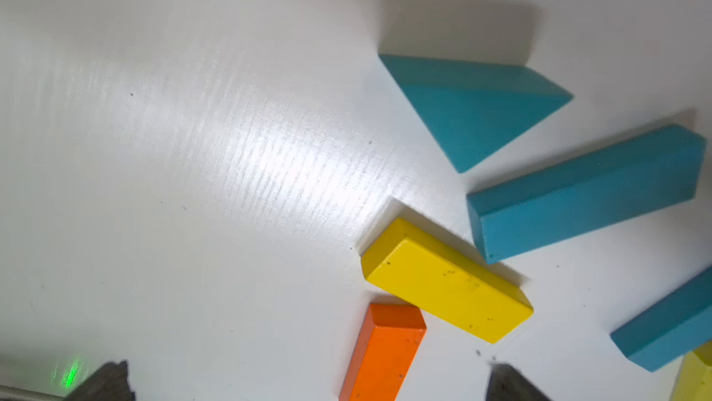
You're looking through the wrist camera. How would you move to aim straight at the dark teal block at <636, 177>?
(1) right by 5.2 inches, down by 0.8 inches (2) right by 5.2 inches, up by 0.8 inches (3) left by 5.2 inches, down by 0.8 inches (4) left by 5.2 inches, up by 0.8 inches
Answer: 2
